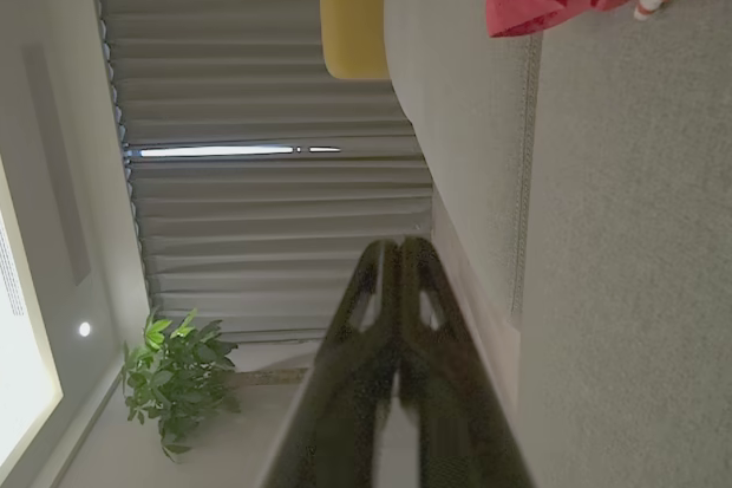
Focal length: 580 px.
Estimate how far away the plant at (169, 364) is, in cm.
349.1
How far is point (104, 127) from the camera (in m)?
3.646
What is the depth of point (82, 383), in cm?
372.8
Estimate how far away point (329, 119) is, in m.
3.786
